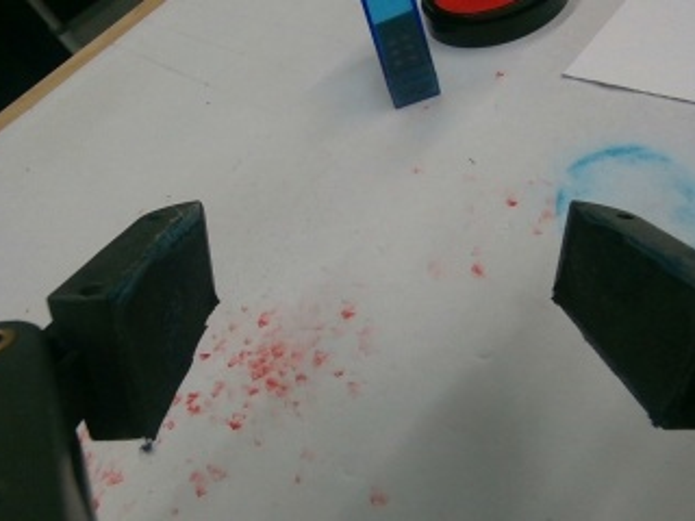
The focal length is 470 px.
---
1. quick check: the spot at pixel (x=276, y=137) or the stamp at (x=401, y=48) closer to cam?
the stamp at (x=401, y=48)
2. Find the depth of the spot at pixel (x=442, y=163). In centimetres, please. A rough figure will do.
around 18cm
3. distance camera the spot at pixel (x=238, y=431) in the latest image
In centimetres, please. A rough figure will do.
around 15cm
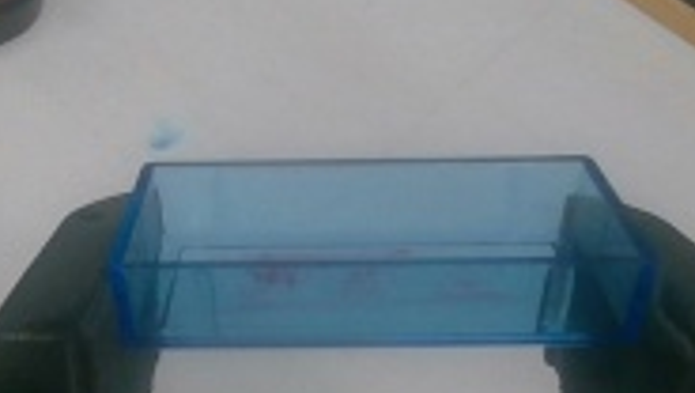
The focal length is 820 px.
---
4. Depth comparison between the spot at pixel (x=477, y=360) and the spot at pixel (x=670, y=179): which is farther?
the spot at pixel (x=670, y=179)
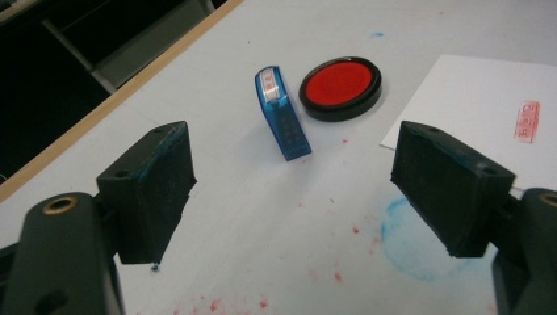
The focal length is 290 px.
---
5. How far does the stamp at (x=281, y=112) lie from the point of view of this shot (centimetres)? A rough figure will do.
around 19cm
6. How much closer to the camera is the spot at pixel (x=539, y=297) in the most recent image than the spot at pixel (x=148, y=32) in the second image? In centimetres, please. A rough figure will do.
21cm
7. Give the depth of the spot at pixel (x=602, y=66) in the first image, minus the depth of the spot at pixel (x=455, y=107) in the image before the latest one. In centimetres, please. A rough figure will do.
-11cm
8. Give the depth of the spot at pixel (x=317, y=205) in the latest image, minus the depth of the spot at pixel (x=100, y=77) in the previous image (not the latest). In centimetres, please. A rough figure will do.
-5cm
